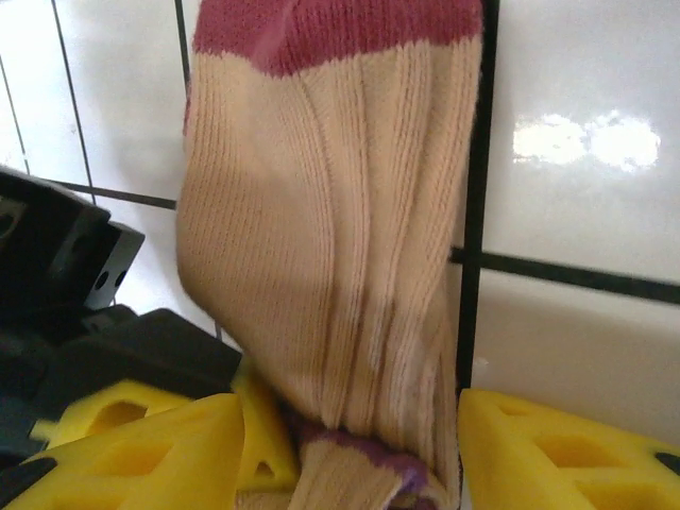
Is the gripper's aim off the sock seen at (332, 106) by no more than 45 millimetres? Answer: No.
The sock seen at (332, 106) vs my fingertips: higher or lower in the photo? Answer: In the photo, the sock seen at (332, 106) appears higher than the fingertips.
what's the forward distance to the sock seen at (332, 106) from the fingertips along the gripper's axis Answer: Estimated 19 millimetres.
